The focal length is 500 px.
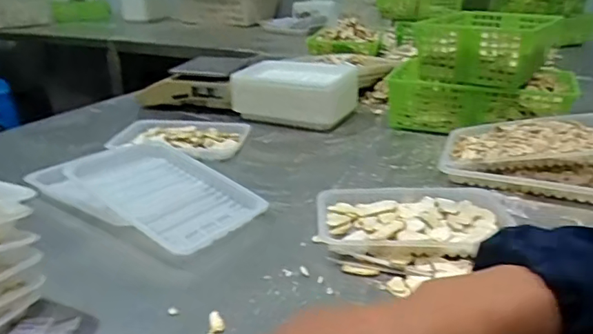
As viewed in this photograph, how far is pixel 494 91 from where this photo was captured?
904 millimetres

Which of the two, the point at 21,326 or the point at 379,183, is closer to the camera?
the point at 21,326

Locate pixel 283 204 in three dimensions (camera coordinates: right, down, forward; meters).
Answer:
(-0.019, 0.053, 0.704)

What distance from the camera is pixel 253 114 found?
1.089 m

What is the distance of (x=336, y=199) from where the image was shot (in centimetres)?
68.5

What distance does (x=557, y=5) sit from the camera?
2.246m

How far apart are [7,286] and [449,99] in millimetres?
781

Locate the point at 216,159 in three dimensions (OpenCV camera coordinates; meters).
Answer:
(-0.140, -0.013, 0.868)

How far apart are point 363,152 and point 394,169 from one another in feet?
0.323

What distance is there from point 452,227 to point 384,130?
1.449 ft

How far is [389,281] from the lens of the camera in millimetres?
524

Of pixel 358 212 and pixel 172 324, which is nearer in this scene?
pixel 172 324

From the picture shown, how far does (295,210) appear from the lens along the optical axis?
688mm

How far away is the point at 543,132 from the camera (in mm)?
746

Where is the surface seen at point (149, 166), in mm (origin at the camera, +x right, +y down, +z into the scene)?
(-218, -1, 738)

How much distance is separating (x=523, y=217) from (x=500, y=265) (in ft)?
1.236

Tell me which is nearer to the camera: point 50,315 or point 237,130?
point 50,315

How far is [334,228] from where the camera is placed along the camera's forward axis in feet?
1.991

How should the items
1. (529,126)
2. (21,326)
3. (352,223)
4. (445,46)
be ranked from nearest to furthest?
(21,326) → (352,223) → (529,126) → (445,46)

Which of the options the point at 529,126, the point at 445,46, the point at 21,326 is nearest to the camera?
the point at 21,326

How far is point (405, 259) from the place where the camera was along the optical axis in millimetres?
554

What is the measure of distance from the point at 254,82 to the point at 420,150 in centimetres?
37.3

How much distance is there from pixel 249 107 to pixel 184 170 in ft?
1.262
